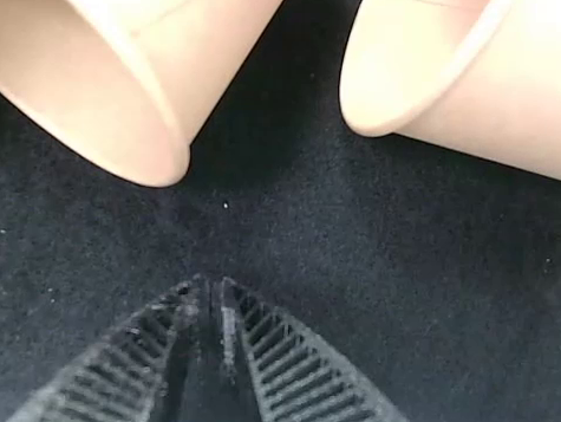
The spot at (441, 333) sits 15.3 cm from the camera.
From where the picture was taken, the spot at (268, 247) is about 14.6 cm away.
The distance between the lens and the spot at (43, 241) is 13.4 cm.
